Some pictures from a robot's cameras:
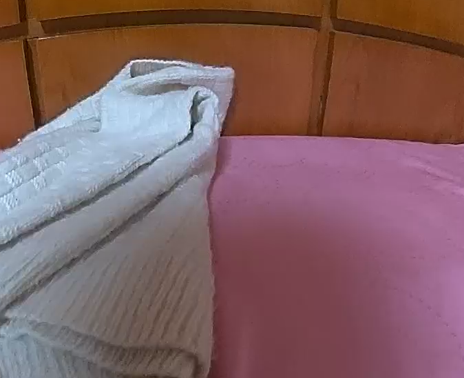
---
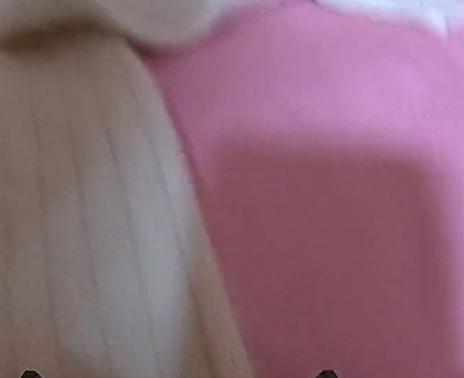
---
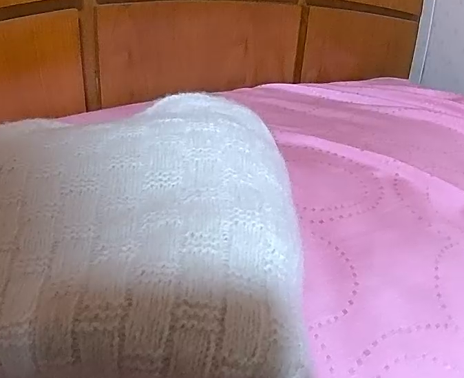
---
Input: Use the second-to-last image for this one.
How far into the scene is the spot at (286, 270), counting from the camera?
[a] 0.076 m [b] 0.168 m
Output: b
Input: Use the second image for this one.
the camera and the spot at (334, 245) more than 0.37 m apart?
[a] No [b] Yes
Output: a
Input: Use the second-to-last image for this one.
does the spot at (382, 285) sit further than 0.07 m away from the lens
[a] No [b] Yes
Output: b
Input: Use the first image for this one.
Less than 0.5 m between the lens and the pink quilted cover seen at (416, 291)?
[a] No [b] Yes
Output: b
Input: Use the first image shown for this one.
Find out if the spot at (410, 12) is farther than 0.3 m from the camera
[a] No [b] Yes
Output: b
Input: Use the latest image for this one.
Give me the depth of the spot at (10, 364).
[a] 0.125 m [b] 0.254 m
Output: a
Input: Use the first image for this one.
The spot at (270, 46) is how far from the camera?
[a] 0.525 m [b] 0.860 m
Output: a
